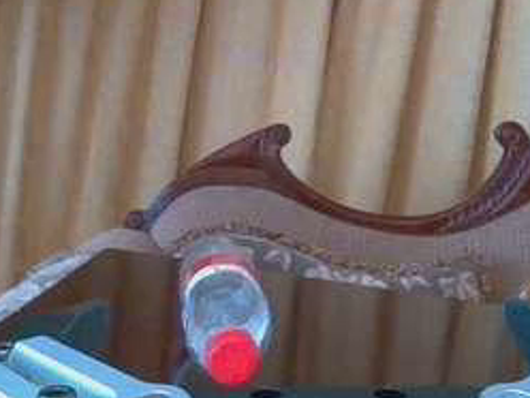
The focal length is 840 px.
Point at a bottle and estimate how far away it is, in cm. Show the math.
Pixel: (227, 317)
Edge pixels: (182, 316), (269, 308)
Apparent size = sqrt((269 - 182)^2 + (316 - 308)^2) = 87 px
Real size ≈ 6.3 cm
Distance = focal length * real size / apparent size = 840 * 6.3 / 87 = 60.8 cm
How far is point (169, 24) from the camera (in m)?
2.580
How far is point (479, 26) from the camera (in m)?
2.493
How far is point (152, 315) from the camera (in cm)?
69.1
